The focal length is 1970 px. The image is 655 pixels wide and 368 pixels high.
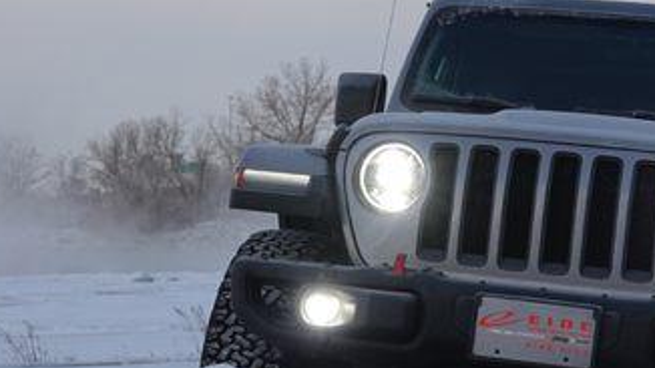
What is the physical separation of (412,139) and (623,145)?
0.64 m

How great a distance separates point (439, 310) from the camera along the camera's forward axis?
5667mm

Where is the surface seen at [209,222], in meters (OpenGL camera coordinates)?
(-4.31, -1.40, -72.33)

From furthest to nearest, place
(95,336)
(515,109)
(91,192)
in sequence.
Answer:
(91,192) > (95,336) > (515,109)

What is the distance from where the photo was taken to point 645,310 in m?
5.51

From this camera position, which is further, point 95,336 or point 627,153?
point 95,336

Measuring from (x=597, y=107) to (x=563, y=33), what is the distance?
19.0 inches

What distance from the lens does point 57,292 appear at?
137ft

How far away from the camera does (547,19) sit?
24.6ft

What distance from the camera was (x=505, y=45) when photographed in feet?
24.4

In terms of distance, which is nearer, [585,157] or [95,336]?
[585,157]

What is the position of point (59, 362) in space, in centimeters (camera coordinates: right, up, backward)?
(-238, -159, -1752)

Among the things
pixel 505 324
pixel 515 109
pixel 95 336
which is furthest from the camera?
pixel 95 336

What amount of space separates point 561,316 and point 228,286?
3.83ft

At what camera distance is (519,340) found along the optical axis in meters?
5.58

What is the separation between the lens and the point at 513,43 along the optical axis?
7424 millimetres

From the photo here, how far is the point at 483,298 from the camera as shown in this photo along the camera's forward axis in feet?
18.4

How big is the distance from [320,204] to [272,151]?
11.6 inches

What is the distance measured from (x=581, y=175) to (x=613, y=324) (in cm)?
52

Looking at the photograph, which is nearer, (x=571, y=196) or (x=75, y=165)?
(x=571, y=196)

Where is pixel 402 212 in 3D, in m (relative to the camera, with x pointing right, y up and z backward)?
(0.23, -0.09, -6.00)

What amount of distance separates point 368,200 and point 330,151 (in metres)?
0.25

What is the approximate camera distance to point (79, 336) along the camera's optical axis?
26133mm
